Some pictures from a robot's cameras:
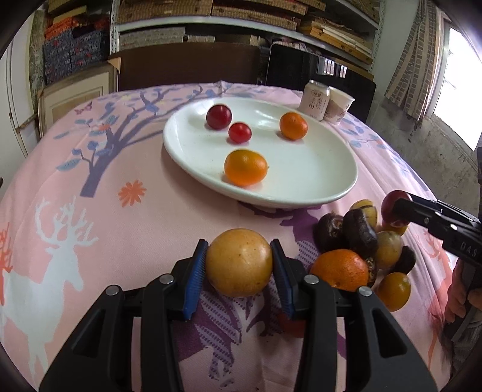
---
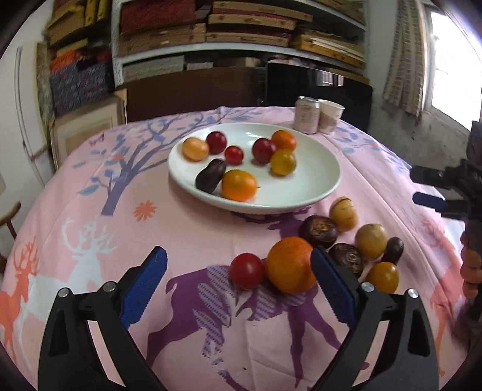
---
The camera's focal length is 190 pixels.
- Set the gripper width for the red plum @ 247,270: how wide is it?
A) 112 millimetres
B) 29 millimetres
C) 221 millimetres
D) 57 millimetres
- B
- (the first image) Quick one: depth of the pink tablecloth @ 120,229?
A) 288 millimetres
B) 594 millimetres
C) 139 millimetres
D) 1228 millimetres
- C
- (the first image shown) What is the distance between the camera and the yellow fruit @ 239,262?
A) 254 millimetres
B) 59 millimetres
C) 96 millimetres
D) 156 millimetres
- C
